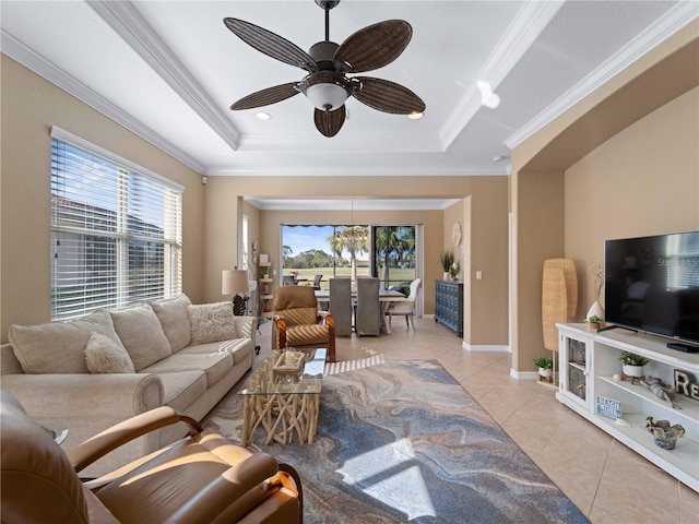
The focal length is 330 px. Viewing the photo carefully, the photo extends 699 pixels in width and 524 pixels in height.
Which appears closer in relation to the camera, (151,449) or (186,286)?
(151,449)

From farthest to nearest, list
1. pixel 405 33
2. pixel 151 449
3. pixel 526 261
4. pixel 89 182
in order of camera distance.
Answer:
pixel 526 261, pixel 89 182, pixel 151 449, pixel 405 33

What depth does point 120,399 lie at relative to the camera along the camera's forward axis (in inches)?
75.4

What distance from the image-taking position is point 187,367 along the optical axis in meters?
2.74

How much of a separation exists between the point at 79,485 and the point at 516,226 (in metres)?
4.05

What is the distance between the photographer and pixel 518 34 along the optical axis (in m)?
2.18

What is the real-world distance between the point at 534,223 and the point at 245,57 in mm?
3353

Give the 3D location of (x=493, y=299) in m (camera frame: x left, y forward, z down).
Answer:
(-2.11, 4.80, 0.55)

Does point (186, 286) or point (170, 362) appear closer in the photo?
point (170, 362)

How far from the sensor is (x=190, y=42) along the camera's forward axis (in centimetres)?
235

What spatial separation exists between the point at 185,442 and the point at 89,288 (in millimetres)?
1901

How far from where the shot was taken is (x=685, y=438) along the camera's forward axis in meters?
2.26

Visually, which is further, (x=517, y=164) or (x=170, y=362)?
(x=517, y=164)

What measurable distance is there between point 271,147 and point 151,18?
2.11 meters

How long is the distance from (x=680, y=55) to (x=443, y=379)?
3.28 meters

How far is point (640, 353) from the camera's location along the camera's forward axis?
2262mm

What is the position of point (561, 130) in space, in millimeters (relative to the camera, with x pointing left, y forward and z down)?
(-1900, 2918, -1177)

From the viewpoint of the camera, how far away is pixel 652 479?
2018 millimetres

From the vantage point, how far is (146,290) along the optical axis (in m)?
3.60

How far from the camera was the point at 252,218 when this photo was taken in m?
7.51

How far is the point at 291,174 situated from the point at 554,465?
14.4 ft

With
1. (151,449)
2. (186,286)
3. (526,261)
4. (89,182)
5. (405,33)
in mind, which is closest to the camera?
(405,33)

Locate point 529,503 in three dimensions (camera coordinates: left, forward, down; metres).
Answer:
(-1.00, 1.81, 1.34)
